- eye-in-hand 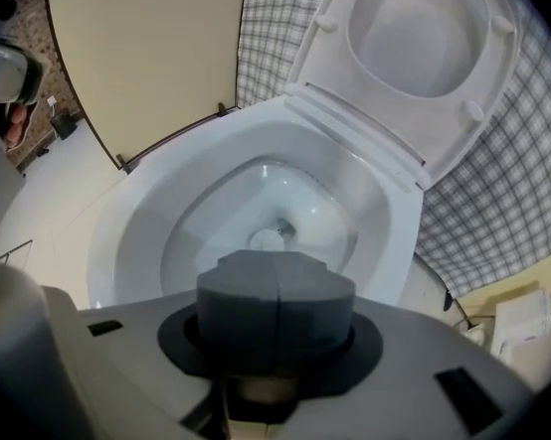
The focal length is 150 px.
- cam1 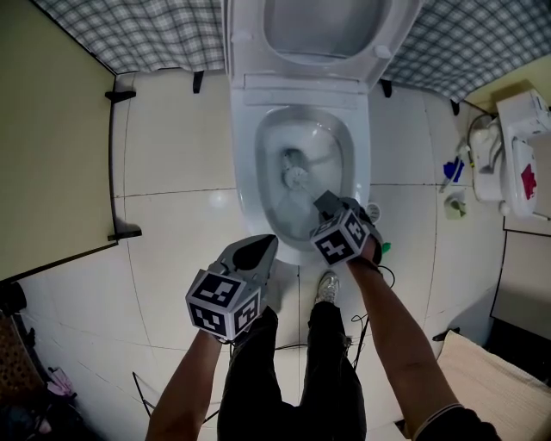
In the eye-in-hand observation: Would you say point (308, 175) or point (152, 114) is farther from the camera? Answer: point (152, 114)
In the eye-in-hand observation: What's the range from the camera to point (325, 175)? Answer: roughly 0.306 m
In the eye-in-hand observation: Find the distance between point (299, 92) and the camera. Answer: roughly 0.253 m
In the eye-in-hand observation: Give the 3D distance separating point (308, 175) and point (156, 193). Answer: roughly 0.298 m
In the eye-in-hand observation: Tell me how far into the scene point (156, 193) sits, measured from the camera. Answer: roughly 0.135 m
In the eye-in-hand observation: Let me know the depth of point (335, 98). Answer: roughly 0.238 m
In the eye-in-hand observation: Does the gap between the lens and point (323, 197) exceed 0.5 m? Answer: no
